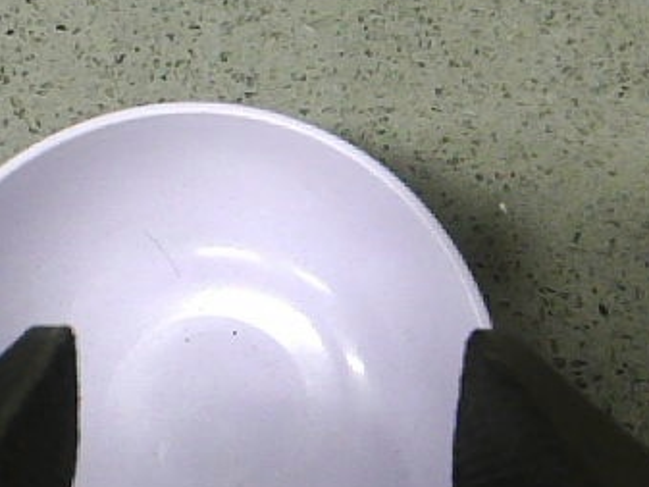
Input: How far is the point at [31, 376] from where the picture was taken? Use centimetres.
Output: Roughly 10.0 centimetres from the viewpoint.
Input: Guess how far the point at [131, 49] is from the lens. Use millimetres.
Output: 282 millimetres or so.
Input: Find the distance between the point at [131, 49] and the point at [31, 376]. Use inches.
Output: It's about 7.8 inches.
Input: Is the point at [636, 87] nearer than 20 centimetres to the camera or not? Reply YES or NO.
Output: NO
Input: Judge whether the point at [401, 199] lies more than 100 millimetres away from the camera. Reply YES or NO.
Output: YES
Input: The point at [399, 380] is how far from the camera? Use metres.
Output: 0.226 metres from the camera.
